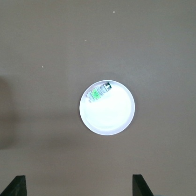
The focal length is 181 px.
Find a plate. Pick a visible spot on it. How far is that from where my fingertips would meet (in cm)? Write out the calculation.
Where the fingertips would meet: at (79, 178), depth ~ 16.4 cm
Plate: at (109, 121), depth ~ 62.0 cm
Forward = object depth - fingertip depth = 62.0 - 16.4 = 45.6 cm
Right of the fingertips ~ 7.2 cm
Down from the fingertips ~ -3.0 cm
Total distance = sqrt(forward**2 + right**2 + down**2) = sqrt(45.6**2 + 7.2**2 + (-3.0)**2) = 46.3 cm
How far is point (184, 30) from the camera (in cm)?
58.8
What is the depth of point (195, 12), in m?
0.582
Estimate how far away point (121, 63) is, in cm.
60.1
